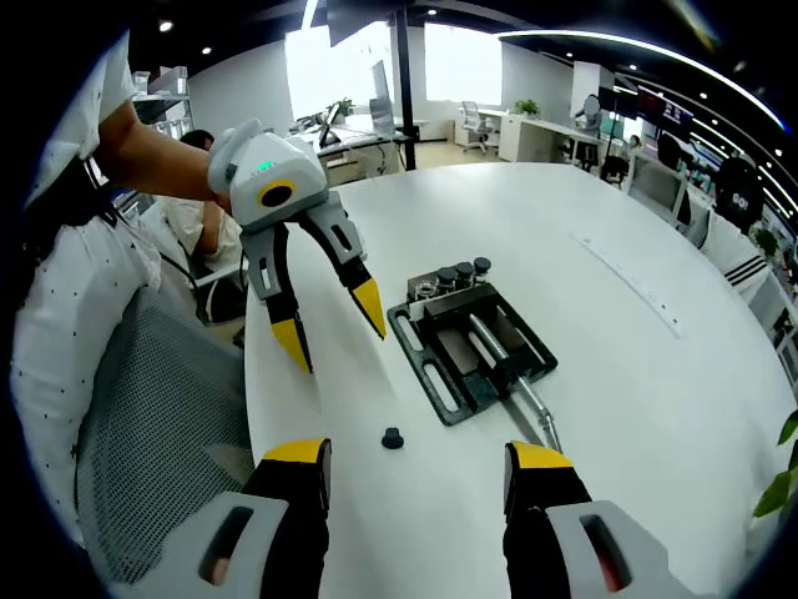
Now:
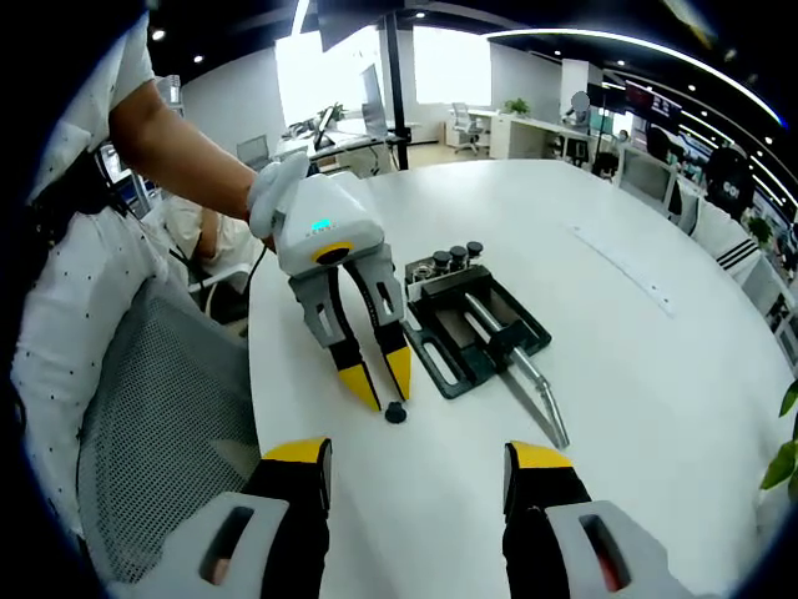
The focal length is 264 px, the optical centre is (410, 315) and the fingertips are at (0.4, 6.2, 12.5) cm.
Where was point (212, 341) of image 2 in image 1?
[207, 350]
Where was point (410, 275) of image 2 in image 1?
[413, 291]
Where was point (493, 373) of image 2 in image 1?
[495, 400]
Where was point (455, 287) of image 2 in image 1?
[460, 308]
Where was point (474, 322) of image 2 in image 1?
[478, 344]
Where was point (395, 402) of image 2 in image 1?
[393, 428]
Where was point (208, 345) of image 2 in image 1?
[203, 354]
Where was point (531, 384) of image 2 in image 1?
[534, 416]
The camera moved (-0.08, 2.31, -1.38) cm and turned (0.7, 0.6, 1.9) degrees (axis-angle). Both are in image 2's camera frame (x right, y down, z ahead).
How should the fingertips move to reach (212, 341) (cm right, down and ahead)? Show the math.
Same point in image 1: (207, 350)
Lens distortion: too large to triangulate
Estimated depth ≈ 24.8 cm
Right of the camera ≈ -23.4 cm
Down from the camera ≈ 3.0 cm
Offset = (right, down, depth) - fingertips = (-23.4, 3.0, 24.8) - (0.4, 6.2, 12.5) = (-23.8, -3.2, 12.3) cm
Is that point where the fingertips would close? no
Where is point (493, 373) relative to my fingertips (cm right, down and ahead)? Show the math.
Same point in image 1: (495, 400)
Lens distortion: too large to triangulate
Estimated depth ≈ 23.7 cm
Right of the camera ≈ 7.8 cm
Down from the camera ≈ 5.5 cm
Offset = (right, down, depth) - fingertips = (7.8, 5.5, 23.7) - (0.4, 6.2, 12.5) = (7.4, -0.7, 11.2) cm
Is that point where the fingertips would close? no
